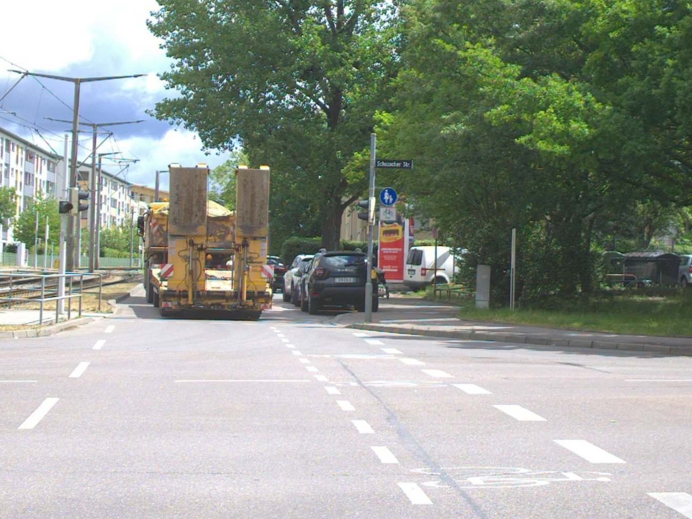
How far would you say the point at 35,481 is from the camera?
36.4 feet

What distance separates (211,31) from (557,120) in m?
42.4

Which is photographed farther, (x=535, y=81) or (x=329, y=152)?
(x=329, y=152)

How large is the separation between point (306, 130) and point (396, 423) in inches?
2452

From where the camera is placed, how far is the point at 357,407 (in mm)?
16710

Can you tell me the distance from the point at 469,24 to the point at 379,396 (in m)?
28.2

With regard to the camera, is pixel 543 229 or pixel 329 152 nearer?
pixel 543 229

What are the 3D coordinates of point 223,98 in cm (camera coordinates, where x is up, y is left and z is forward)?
(684, 522, 7610)

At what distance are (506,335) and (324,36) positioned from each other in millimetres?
44097

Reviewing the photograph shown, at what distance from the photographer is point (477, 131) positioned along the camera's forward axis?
4020cm

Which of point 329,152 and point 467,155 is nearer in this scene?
point 467,155

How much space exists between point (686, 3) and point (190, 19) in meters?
43.9

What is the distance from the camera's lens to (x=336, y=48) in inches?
2960

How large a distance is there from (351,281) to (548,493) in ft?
113

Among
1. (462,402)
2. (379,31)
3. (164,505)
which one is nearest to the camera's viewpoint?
(164,505)

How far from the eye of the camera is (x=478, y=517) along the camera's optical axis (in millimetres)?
9916

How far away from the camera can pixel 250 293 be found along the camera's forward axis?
4007cm

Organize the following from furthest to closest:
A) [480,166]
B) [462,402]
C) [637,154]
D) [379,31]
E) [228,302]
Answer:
[379,31], [480,166], [228,302], [637,154], [462,402]

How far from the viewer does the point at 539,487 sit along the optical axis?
36.8 ft

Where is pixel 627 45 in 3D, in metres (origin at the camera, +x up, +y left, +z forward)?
(4.64, -6.12, 38.95)

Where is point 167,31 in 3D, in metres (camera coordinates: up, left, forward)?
(10.10, 7.97, 79.36)

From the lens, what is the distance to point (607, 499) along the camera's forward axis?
35.1ft

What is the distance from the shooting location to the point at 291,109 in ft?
254
